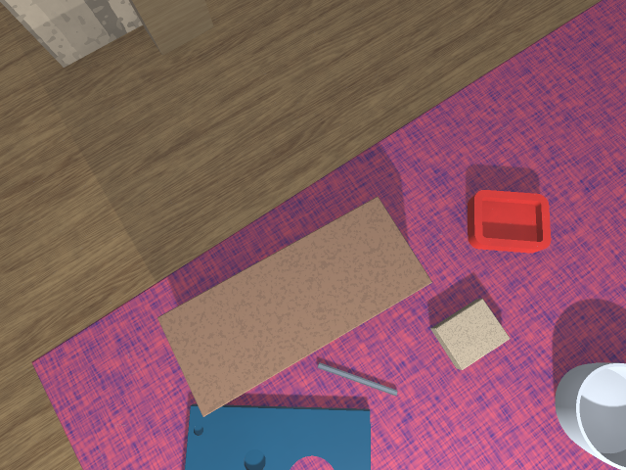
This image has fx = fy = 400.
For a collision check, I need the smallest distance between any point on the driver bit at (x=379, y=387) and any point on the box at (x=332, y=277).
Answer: roughly 14 mm
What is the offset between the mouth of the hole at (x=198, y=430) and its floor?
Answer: roughly 3 mm
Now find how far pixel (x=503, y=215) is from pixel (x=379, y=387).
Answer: roughly 230 mm
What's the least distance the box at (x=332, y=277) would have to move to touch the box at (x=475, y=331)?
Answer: roughly 42 mm
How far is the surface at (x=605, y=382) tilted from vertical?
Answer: roughly 90 degrees
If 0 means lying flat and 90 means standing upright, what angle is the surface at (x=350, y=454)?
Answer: roughly 0 degrees
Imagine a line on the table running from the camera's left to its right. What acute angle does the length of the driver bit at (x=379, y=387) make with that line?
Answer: roughly 19 degrees
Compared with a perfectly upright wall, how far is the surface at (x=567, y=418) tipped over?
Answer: roughly 5 degrees
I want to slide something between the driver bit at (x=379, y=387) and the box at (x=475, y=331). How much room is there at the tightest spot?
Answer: roughly 64 mm
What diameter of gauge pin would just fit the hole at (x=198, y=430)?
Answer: roughly 10 mm
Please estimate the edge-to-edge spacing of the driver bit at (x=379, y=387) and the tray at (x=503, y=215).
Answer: roughly 175 mm
